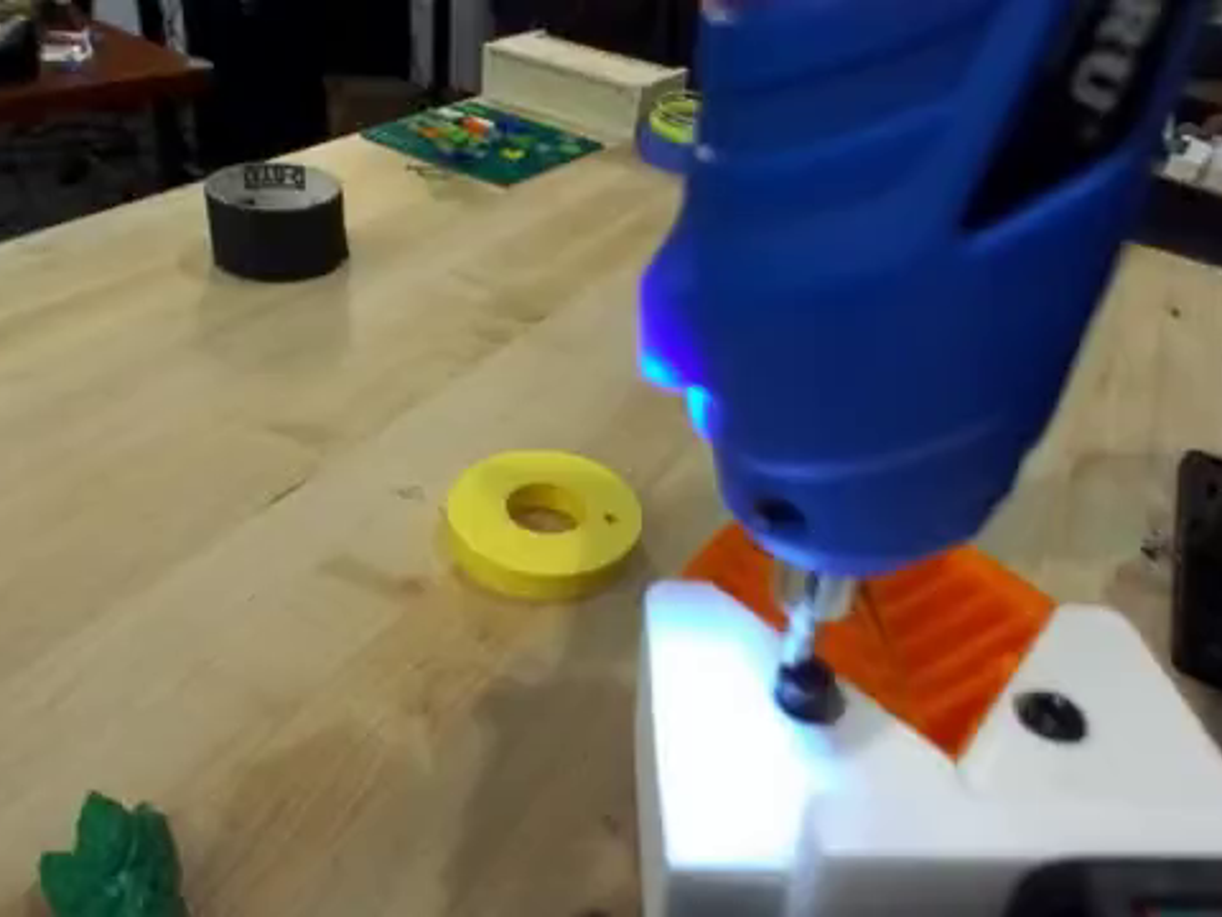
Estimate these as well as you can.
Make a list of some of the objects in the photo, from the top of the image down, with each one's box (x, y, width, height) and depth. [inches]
blue electric screwdriver: [642, 0, 567, 672], 3.3 in
beige rectangular box: [481, 31, 206, 109], 36.2 in
yellow ring: [649, 92, 51, 53], 35.5 in
green circuit board: [362, 102, 239, 84], 33.7 in
black tape roll: [204, 163, 145, 117], 22.6 in
yellow ring: [446, 451, 196, 150], 15.5 in
green plastic plant: [38, 792, 148, 125], 10.2 in

